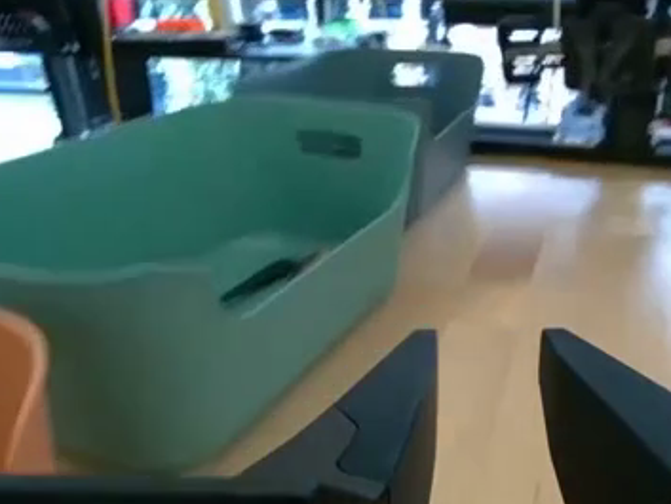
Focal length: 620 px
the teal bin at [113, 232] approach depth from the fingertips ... 285 mm
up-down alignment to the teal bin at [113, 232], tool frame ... down by 74 mm
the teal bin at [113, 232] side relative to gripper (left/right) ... left
